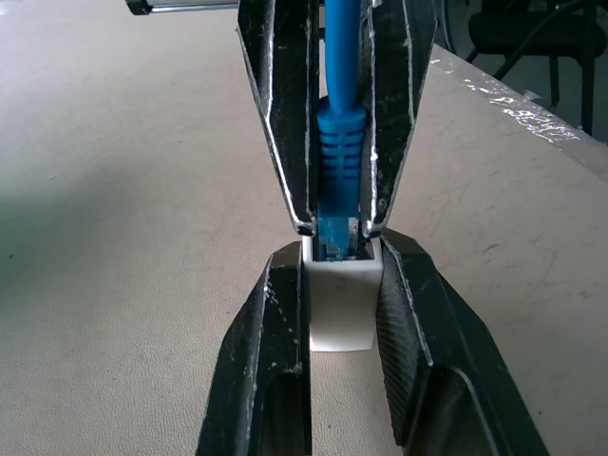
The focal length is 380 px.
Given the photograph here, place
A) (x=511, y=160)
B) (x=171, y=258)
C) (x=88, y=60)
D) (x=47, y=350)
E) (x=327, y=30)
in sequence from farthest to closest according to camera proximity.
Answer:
(x=88, y=60) → (x=511, y=160) → (x=171, y=258) → (x=47, y=350) → (x=327, y=30)

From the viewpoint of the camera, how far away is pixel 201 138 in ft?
0.621

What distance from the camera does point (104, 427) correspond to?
0.090 metres

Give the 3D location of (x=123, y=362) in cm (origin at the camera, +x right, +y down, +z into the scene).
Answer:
(-5.1, 3.7, 10.3)

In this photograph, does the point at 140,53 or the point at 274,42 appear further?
the point at 140,53

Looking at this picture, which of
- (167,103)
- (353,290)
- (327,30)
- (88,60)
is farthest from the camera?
(88,60)

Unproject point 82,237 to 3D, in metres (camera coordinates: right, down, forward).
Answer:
(-0.084, 0.004, 0.140)

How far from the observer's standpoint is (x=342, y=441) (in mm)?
84

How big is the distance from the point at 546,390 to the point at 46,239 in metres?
0.169

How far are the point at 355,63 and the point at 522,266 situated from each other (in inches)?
3.72

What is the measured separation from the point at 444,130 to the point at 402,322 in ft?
0.465

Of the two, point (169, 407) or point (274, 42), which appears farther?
point (169, 407)

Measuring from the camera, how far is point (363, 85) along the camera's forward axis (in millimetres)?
64

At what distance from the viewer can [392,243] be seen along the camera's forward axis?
0.085 metres

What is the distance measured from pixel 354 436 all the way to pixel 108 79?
0.884 ft

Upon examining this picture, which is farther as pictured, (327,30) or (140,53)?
(140,53)

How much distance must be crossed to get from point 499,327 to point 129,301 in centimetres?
11.1

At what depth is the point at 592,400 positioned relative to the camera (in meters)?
0.089

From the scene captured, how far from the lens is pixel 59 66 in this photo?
0.910 feet

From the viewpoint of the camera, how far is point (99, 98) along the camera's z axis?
0.231 metres

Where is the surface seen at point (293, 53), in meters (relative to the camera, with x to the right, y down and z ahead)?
(-0.002, -0.030, 0.064)

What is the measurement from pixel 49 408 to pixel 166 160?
4.46 inches

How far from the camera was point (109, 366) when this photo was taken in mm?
102
